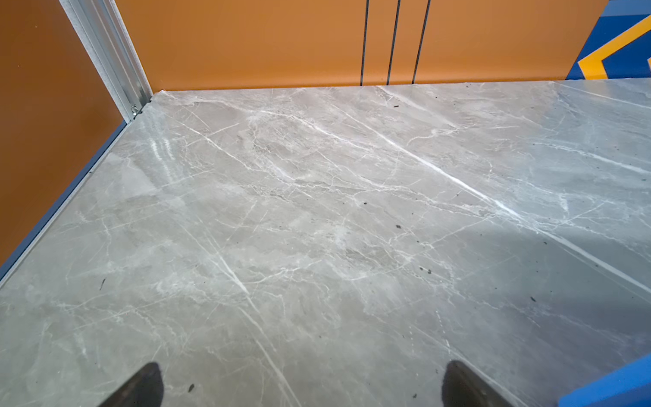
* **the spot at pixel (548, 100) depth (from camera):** 35.6 cm
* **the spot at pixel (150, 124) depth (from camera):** 35.0 cm
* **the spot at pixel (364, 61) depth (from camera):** 41.6 cm
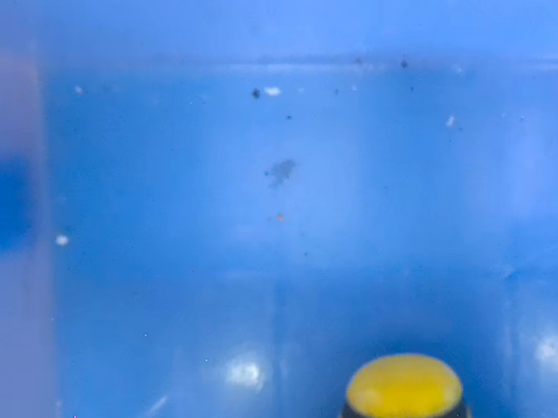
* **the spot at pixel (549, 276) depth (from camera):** 9.2 cm
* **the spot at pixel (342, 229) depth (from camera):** 10.1 cm
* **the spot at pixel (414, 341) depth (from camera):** 9.9 cm
